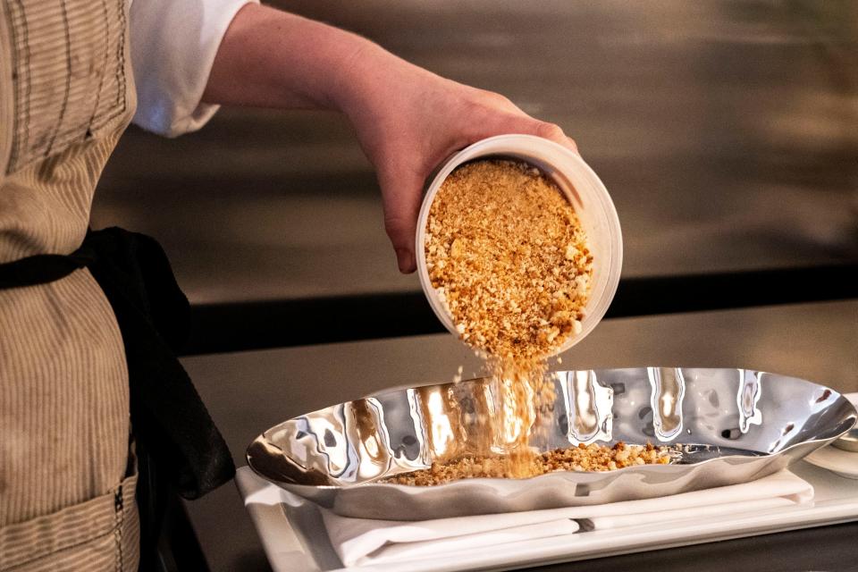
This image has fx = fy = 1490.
Input: From where this photo was taken, how far away is the white plastic container? Answer in a sentence.
Output: I'd estimate 84.7 centimeters.
Input: Let me check the distance from the pile of crumbs at [539, 463] to the white plastic container at [576, 194]. Tell me briefly.
Output: Roughly 15.4 centimeters.
Input: What's the camera depth reading for the pile of crumbs at [539, 463]? Tell me briefly.
Output: Roughly 81.5 centimeters from the viewpoint.
Input: Identify the one closer to the camera: the spot at [307, 184] or the spot at [352, 433]. Answer in a sentence.
Output: The spot at [352, 433] is closer.
Input: i need the depth for the spot at [24, 424]
Tell me briefly.
Output: Depth: 63.1 centimeters.
Input: how far away is the spot at [231, 12] from the camera in this shot
Answer in a sentence.
Output: I'd estimate 89.9 centimeters.
Input: Give an estimate of the distance between the spot at [307, 184] and the spot at [352, 433]. Tell me briefly.
Output: Around 35.5 centimeters.
